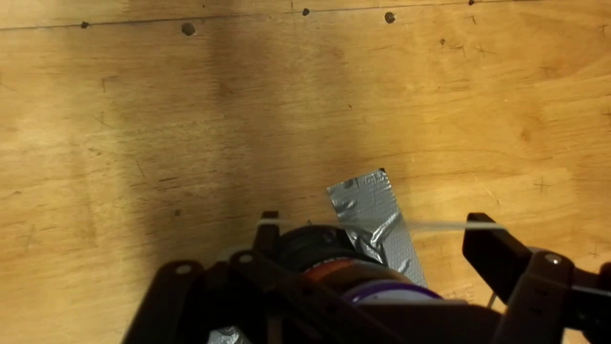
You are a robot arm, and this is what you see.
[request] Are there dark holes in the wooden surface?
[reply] Yes, several near the top.
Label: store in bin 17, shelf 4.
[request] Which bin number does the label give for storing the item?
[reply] Bin 17.
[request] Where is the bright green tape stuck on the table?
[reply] The tape is silver-grey, not green; it's near the gripper, below the middle.
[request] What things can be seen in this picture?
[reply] A wooden surface, tape, black gripper parts, a pale band and a dark rounded object with a purple rim.
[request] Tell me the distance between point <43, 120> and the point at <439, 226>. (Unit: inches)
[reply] 11.4
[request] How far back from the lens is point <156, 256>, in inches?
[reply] 9.2
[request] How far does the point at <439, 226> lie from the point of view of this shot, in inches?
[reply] 10.8
